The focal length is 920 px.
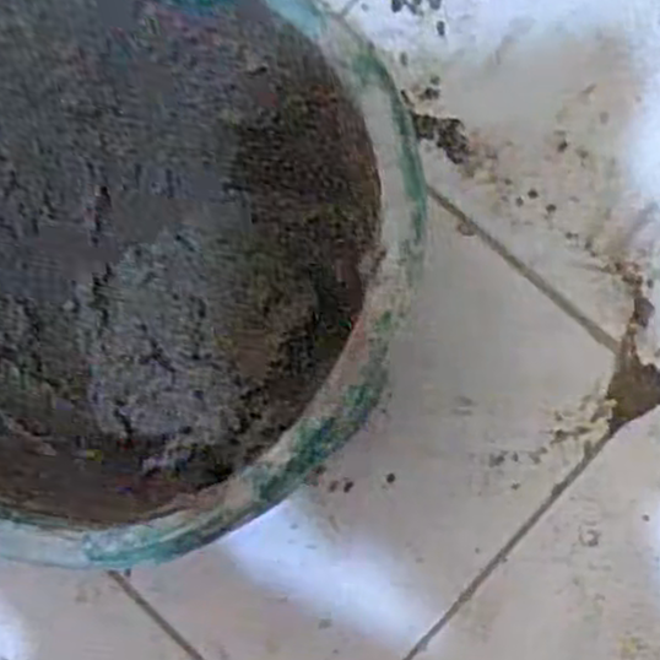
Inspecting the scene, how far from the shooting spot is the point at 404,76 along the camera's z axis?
59.7 cm

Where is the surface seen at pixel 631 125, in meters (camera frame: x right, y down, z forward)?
(0.179, -0.120, 0.546)

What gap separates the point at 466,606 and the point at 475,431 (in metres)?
0.103

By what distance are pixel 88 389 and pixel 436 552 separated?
21.4 centimetres

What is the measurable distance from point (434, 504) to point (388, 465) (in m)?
0.037

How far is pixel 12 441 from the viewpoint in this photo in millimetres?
494

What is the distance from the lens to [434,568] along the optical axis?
519 millimetres

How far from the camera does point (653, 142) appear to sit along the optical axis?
53.9 centimetres

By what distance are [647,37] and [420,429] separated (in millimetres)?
269

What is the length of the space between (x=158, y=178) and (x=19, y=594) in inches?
10.37

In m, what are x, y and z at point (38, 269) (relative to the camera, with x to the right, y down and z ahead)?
(-0.153, -0.028, 0.555)

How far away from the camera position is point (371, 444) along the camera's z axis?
0.548 metres

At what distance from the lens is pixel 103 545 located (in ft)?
1.311

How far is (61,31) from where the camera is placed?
494mm

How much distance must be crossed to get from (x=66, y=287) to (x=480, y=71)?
0.898 feet

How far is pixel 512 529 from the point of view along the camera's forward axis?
20.14 inches

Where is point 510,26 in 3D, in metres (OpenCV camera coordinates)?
(0.113, -0.182, 0.587)

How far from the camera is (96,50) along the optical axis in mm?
505
